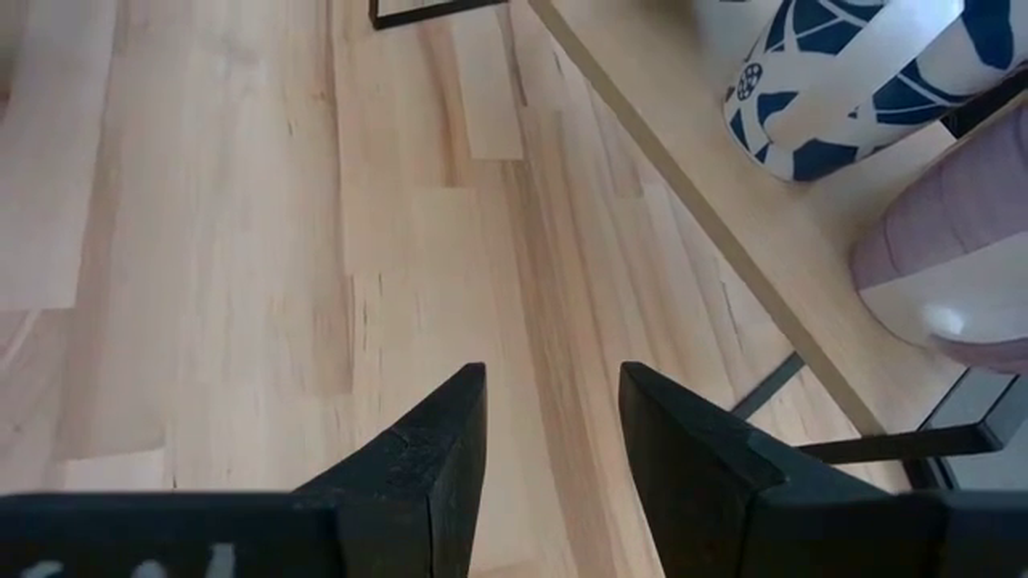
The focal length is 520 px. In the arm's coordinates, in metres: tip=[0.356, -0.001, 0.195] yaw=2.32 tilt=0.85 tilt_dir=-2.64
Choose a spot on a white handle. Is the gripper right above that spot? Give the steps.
White handle: at (901, 26)
Spot straight below the gripper: (431, 483)
Offset right in the picture ≈ 0.104 m
Offset up in the picture ≈ 0.109 m
Picture right, in the arm's axes = (cos(yaw), sin(yaw)) = (cos(2.32), sin(2.32)) = (-0.681, 0.732)
Picture up, in the arm's axes = (-sin(yaw), cos(yaw)) = (-0.732, -0.681)
Move = offset right * picture right + offset up * picture up = 0.104 * (-0.681, 0.732) + 0.109 * (-0.732, -0.681) = (-0.151, 0.002) m
Target = tip + move = (0.356, -0.001) + (-0.151, 0.002) = (0.205, 0.001) m
Length of the move = sqrt((-0.151)^2 + 0.002^2) = 0.151 m
Lined up (within 0.02 m)? 0.151 >= 0.02, so no
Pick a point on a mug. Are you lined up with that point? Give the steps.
Mug: at (861, 66)
Spot straight below the gripper: (431, 483)
Offset right in the picture ≈ 0.104 m
Offset up in the picture ≈ 0.108 m
Picture right, in the arm's axes = (cos(yaw), sin(yaw)) = (cos(2.32), sin(2.32)) = (-0.681, 0.732)
Picture up, in the arm's axes = (-sin(yaw), cos(yaw)) = (-0.732, -0.681)
Move = offset right * picture right + offset up * picture up = 0.104 * (-0.681, 0.732) + 0.108 * (-0.732, -0.681) = (-0.150, 0.003) m
Target = tip + move = (0.356, -0.001) + (-0.150, 0.003) = (0.206, 0.002) m
Length of the move = sqrt((-0.150)^2 + 0.003^2) = 0.150 m
Lined up (within 0.02 m)? 0.150 >= 0.02, so no
